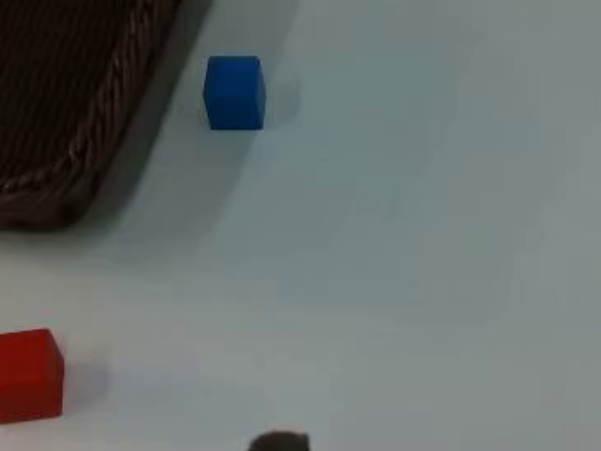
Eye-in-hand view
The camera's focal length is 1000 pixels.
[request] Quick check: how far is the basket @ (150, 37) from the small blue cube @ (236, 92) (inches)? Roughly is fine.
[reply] 2
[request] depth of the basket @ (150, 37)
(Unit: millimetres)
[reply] 527
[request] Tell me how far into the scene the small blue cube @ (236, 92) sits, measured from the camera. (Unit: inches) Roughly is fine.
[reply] 21
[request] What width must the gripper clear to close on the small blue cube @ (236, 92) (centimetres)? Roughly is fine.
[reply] 3
